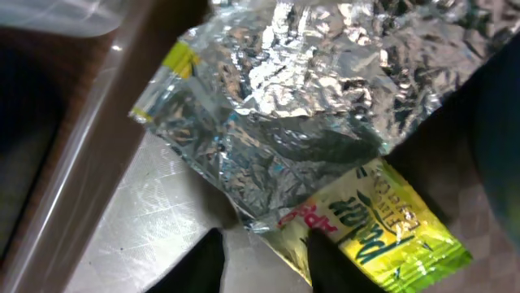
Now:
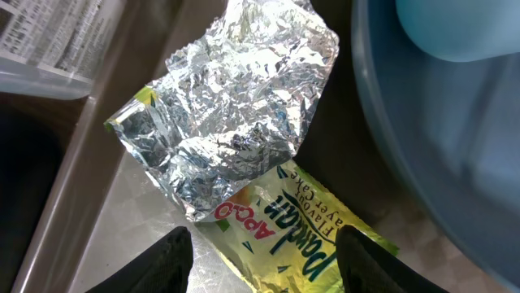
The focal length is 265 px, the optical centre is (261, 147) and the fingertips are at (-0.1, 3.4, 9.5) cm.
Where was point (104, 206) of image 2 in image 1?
[121, 183]
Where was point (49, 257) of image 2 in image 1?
[53, 239]
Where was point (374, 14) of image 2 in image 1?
out of view
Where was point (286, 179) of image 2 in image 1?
[364, 178]
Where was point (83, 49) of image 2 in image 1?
out of view
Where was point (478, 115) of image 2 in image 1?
out of view
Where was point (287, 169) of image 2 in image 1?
[368, 167]
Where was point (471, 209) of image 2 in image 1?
out of view
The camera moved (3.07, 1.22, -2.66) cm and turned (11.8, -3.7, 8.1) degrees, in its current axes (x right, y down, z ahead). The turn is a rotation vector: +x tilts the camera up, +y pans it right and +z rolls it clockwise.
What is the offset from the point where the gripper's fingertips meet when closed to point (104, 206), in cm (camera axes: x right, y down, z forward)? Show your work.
In image 1: (121, 183)
Lens distortion: small
Corrected for the turn = (121, 183) rotated by (-11.8, 3.7, -8.1) degrees = (145, 258)
Parallax in y = 258 - 206 = 52 px
Pixels from centre = 258 - 147 = 111 px
Depth = (focal length · move down - pixels from centre · move ahead) / parallax = (265 · 1.22 - 111 · (-2.66)) / 52 = (323.3 - (-295.26)) / 52 = 618.56 / 52 = 11.9 cm
Right of the camera ≈ -7.2 cm
Down from the camera ≈ 2.7 cm
Offset = (right, down, depth) - fingertips = (-7.2, 2.7, 11.9) - (-0.1, 3.4, 9.5) = (-7.1, -0.7, 2.4) cm
Between the fingers? no
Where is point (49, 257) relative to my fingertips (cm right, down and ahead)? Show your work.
In image 1: (53, 239)
Lens distortion: small
Corrected for the turn = (53, 239) rotated by (-11.8, 3.7, -8.1) degrees = (78, 330)
Parallax in y = 330 - 257 = 73 px
Pixels from centre = 330 - 147 = 183 px
Depth = (focal length · move down - pixels from centre · move ahead) / parallax = (265 · 1.22 - 183 · (-2.66)) / 73 = (323.3 - (-486.78)) / 73 = 810.08 / 73 = 11.1 cm
Right of the camera ≈ -9.0 cm
Down from the camera ≈ 4.7 cm
Offset = (right, down, depth) - fingertips = (-9.0, 4.7, 11.1) - (-0.1, 3.4, 9.5) = (-8.9, 1.3, 1.6) cm
Between the fingers? no
